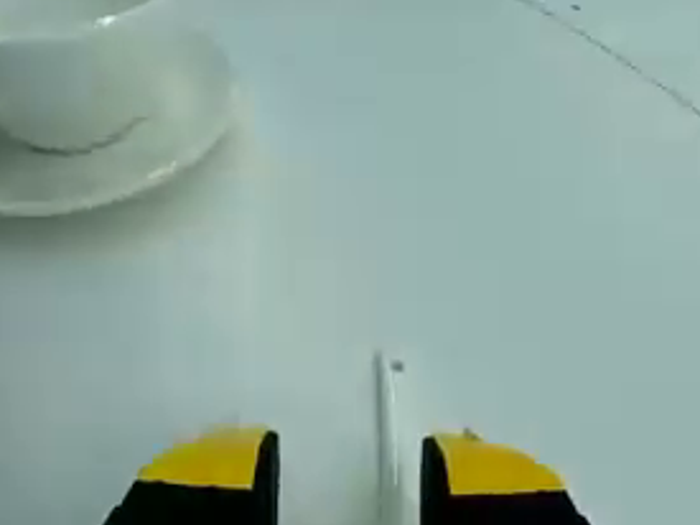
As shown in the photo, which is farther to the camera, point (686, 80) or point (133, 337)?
point (686, 80)

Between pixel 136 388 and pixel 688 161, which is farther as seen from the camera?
pixel 688 161

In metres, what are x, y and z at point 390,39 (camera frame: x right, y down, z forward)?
(0.025, -0.133, 0.304)

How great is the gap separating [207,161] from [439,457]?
0.508 ft

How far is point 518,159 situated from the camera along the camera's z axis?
24.4cm

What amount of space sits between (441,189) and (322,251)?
0.06 m

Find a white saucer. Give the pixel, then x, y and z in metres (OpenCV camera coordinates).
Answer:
(87, 179), at (-0.095, -0.027, 0.176)

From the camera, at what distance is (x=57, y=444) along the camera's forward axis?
0.427ft

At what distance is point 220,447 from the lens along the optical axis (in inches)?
4.01

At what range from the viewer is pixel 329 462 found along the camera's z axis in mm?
143

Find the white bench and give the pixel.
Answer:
(591, 284)

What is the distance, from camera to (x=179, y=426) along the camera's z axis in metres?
0.14

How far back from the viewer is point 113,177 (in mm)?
180

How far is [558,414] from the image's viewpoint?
0.16m

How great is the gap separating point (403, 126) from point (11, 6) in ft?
0.62

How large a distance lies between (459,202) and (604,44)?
251mm

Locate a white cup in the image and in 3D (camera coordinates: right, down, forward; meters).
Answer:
(52, 36), at (-0.088, -0.063, 0.130)

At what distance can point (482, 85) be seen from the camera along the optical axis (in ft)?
0.93

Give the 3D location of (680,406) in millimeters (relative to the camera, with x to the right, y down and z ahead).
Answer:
(119, 57, 165)

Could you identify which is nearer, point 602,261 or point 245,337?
point 245,337
